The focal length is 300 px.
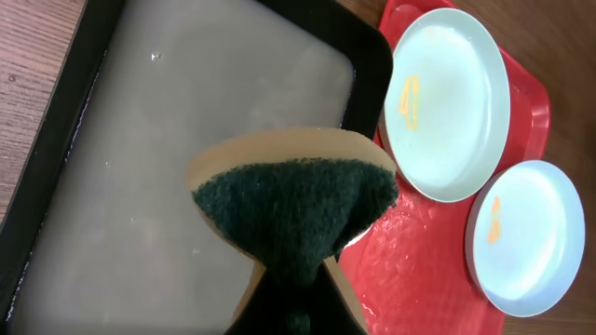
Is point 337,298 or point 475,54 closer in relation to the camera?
point 337,298

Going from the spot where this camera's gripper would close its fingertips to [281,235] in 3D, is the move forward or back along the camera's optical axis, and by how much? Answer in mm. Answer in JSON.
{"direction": "back", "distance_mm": 25}

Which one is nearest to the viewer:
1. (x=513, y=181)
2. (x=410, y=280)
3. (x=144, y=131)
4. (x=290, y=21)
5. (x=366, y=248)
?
(x=144, y=131)

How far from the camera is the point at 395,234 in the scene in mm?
293

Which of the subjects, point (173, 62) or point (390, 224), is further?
point (390, 224)

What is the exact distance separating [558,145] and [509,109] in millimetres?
176

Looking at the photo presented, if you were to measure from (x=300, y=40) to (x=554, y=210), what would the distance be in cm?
40.2

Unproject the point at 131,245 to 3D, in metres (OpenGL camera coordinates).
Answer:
(-0.106, -0.049, -0.190)

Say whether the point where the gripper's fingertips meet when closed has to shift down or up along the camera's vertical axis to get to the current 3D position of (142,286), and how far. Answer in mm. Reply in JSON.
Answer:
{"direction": "down", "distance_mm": 43}

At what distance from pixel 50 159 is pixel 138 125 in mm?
49

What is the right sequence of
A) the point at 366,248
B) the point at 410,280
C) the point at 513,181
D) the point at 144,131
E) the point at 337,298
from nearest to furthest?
1. the point at 337,298
2. the point at 144,131
3. the point at 366,248
4. the point at 410,280
5. the point at 513,181

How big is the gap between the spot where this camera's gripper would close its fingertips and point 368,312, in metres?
0.224

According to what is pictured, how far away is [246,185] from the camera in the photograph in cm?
6.9

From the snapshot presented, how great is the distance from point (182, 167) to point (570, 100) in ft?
1.800

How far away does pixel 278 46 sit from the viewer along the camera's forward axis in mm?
227

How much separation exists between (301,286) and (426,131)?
0.900 ft

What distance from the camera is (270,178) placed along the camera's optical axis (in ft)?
0.228

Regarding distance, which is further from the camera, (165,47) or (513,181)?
(513,181)

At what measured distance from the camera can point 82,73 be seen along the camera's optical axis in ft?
0.517

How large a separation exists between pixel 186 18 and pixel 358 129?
0.145 metres

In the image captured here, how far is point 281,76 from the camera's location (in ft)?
0.754

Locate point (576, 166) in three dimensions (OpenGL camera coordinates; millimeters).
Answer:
(433, 3, -466)

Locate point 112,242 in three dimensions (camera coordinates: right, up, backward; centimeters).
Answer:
(-11.5, -4.6, -18.5)

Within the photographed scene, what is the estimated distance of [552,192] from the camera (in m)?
0.390

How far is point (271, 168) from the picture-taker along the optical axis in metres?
0.070

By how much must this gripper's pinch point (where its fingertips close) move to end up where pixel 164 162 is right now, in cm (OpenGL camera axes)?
(-8.6, 3.7, -10.1)

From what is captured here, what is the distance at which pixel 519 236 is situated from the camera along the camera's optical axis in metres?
0.384
